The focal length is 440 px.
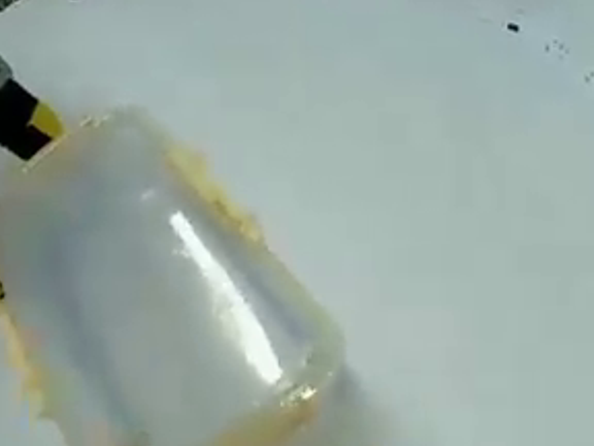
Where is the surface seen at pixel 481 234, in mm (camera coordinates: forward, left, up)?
(234, -106, -6)

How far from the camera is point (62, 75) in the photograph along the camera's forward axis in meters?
0.34

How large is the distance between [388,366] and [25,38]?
49.0 centimetres

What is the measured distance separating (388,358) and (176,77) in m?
0.25

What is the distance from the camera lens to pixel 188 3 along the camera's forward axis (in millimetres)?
370

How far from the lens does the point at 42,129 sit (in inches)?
7.83

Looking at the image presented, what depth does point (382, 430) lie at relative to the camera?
0.629 feet

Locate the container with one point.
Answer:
[163,304]

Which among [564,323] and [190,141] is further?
[190,141]

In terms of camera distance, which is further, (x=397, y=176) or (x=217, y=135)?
(x=217, y=135)

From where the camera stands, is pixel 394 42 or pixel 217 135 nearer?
pixel 217 135

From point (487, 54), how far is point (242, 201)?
0.732ft

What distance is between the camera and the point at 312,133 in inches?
10.89

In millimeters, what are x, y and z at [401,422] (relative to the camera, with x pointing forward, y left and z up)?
(193, -53, -96)

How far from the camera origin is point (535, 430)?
18.1 cm

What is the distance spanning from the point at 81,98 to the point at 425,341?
0.32m

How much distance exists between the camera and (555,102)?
274 millimetres

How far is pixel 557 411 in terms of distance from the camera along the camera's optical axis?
183 millimetres
